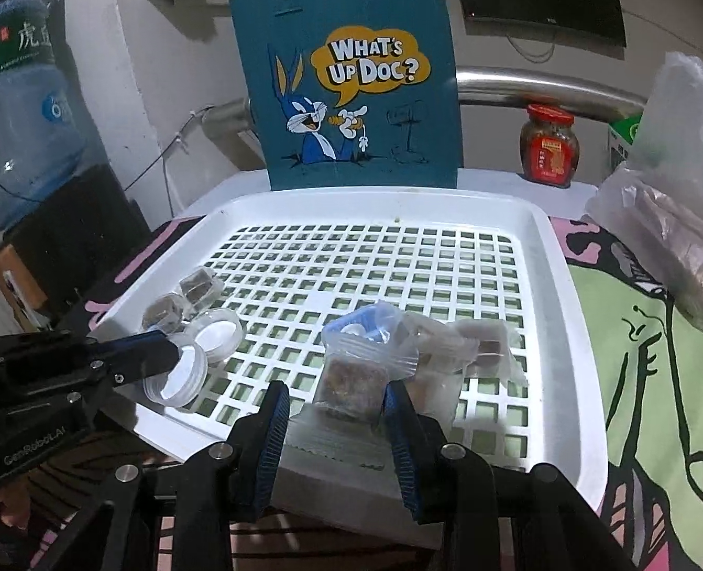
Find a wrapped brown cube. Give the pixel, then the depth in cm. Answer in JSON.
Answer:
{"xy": [350, 391], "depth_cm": 11.4}

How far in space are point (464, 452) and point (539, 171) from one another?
1.294 feet

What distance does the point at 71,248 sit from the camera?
346mm

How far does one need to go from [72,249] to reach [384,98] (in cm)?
48.6

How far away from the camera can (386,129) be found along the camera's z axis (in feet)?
1.151

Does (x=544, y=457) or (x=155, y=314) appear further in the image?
(x=155, y=314)

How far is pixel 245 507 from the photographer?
5.8cm

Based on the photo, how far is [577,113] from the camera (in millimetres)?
323

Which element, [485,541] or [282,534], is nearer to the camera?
[485,541]

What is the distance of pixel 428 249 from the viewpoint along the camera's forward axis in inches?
9.53

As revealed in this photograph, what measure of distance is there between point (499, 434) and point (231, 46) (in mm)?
757

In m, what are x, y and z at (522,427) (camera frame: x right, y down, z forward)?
(0.080, 0.064, 0.123)

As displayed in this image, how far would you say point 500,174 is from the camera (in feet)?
1.284

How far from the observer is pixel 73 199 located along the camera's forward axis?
343 millimetres

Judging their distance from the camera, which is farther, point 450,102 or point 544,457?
point 450,102

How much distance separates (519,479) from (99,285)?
1.436 feet

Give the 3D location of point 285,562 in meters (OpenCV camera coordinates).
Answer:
(-0.027, 0.118, 0.098)

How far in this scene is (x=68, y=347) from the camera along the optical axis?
12.2cm
